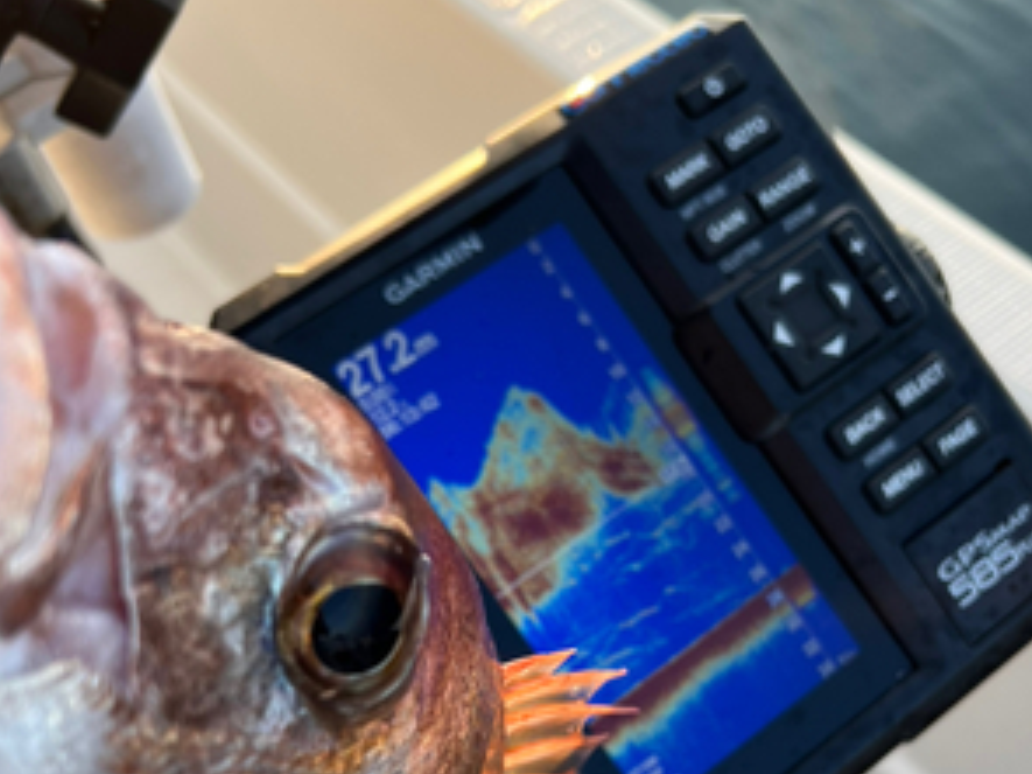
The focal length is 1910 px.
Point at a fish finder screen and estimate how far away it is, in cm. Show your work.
Pixel: (599, 506)
Endpoints: (446, 295), (760, 730)
Size in the image = sqrt((760 - 446)^2 + (730 - 295)^2) = 536 px
Real size ≈ 10.1 cm
Depth = focal length * real size / size in the image = 1910 * 10.1 / 536 = 36.0 cm
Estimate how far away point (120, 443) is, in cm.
22.2
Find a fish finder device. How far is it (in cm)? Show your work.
Pixel: (701, 446)
Endpoints: (512, 131), (869, 761)
Size in the image = sqrt((869 - 512)^2 + (761 - 131)^2) = 724 px
Real size ≈ 13.7 cm
Depth = focal length * real size / size in the image = 1910 * 13.7 / 724 = 36.1 cm
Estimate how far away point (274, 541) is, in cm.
23.2
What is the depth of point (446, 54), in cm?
53.6
